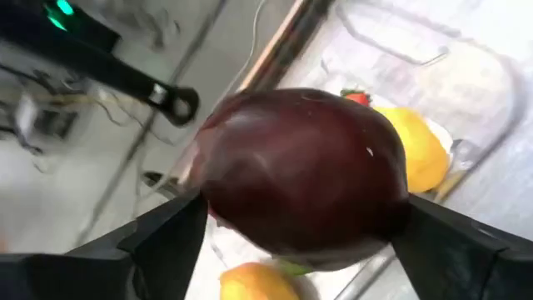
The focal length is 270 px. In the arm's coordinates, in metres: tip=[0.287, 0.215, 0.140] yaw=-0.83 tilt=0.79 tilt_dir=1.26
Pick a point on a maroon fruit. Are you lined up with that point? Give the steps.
Maroon fruit: pixel (304, 170)
Where the gripper would land if lowered vertically: (294, 199)
Error right in the image ≈ 0.015 m
Error up in the image ≈ 0.004 m
Image right, in the arm's axes = (cos(yaw), sin(yaw)) = (cos(-0.83), sin(-0.83)) = (0.675, -0.738)
Image up, in the arm's axes = (-sin(yaw), cos(yaw)) = (0.738, 0.675)
Move = error right × image right + error up × image up = 0.015 × (0.675, -0.738) + 0.004 × (0.738, 0.675) = (0.013, -0.008) m
New position = tip + move = (0.287, 0.215) + (0.013, -0.008) = (0.300, 0.207) m
Length of the move = √(0.013² + (-0.008)²) = 0.015 m
Lined up (within 0.02 m)? 0.015 < 0.02, so yes
